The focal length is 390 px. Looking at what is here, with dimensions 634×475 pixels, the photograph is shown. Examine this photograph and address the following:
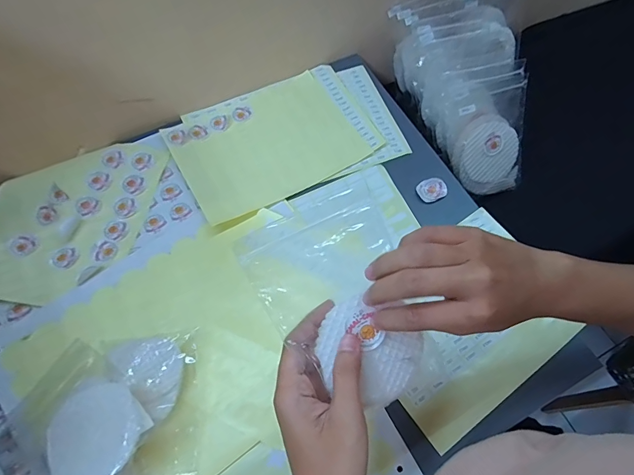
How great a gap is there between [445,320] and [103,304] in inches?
13.90

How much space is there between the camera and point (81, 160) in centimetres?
50.2

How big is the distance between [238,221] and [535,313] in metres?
0.319

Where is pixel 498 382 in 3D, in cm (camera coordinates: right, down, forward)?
(17.3, 13.7, 33.8)

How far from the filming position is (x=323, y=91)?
53.3cm

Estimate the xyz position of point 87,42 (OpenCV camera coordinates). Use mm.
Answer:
(-231, -199, 453)

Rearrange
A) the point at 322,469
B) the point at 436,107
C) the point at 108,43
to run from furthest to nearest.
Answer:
the point at 436,107, the point at 108,43, the point at 322,469

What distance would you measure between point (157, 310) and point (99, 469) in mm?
144

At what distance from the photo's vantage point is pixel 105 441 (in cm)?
31.9

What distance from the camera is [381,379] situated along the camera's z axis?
24.9 cm

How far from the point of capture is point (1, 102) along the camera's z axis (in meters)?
0.457

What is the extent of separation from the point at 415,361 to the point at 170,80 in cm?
44.7

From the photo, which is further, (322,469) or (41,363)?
(41,363)

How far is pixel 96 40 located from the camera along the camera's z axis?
0.457 meters

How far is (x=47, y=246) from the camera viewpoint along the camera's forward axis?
460mm

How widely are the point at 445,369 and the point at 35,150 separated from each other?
51.6 cm

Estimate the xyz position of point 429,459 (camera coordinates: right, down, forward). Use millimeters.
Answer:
(99, 194, 314)

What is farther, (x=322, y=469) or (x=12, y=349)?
(x=12, y=349)

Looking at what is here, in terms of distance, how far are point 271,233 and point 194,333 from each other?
128 millimetres

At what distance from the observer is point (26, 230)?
18.52 inches

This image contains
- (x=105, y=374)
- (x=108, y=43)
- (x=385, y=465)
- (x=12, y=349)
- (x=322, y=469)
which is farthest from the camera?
(x=108, y=43)

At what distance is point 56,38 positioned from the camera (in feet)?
1.429

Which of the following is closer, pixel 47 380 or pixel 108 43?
pixel 47 380
